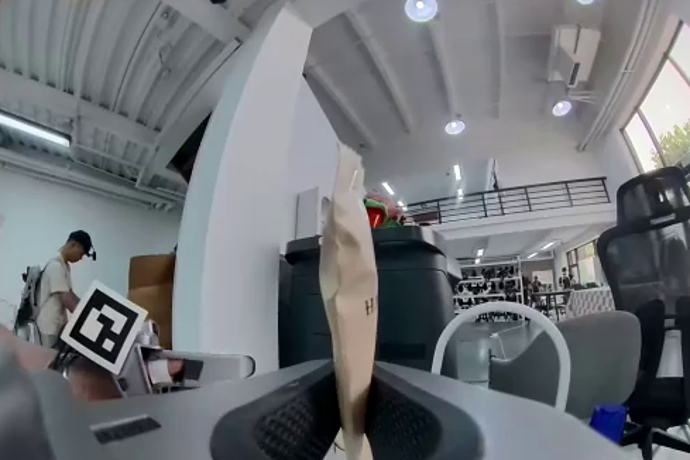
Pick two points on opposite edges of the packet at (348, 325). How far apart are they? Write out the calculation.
Physical size ≈ 2.0 cm
Edge pixels: (329, 325), (376, 325)
Size in pixels = 376 − 329 = 47 px
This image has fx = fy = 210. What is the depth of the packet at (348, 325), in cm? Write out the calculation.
Distance from the camera = focal length × physical size / size in pixels = 210 × 2.0 / 47 = 8.9 cm
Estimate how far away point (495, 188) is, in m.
5.208
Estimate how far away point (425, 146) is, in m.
5.661
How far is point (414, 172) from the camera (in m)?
5.973
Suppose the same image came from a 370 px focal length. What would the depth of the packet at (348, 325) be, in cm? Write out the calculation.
Distance from the camera = focal length × physical size / size in pixels = 370 × 2.0 / 47 = 15.7 cm
